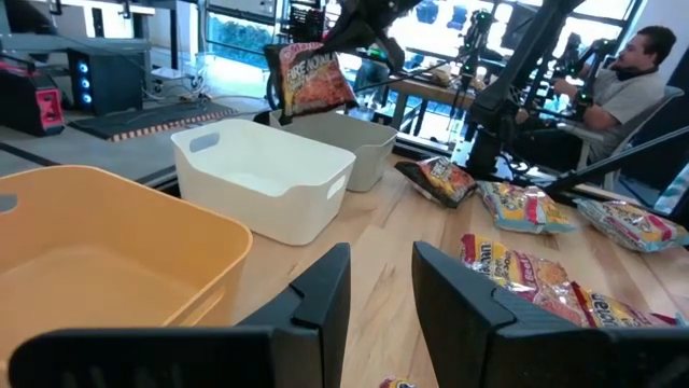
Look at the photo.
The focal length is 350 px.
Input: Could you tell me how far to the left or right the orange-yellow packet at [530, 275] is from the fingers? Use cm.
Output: Right by 18.1 cm
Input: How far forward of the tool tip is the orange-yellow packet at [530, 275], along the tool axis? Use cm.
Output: 21.9 cm
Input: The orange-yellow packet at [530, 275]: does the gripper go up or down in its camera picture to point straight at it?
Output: Down
